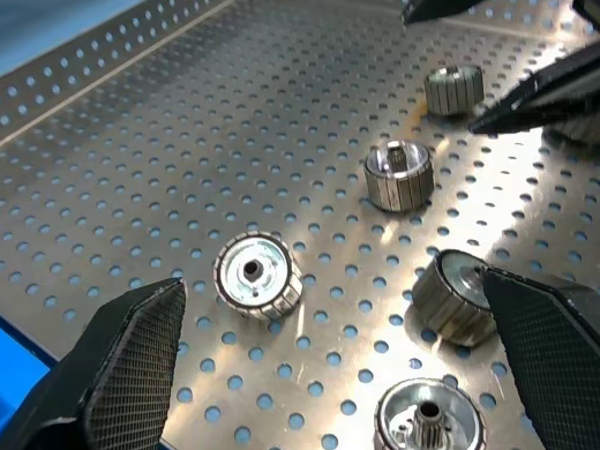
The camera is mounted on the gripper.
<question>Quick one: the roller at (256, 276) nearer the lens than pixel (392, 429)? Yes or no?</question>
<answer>No</answer>
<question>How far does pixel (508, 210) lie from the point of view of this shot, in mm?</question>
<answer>246 mm, roughly.</answer>
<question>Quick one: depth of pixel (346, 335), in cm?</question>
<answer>Roughly 20.2 cm.</answer>
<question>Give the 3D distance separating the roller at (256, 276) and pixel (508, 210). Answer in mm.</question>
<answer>approx 141 mm</answer>
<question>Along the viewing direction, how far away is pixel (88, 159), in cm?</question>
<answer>Estimated at 29.6 cm.</answer>
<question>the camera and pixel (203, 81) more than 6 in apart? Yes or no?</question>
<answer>Yes</answer>
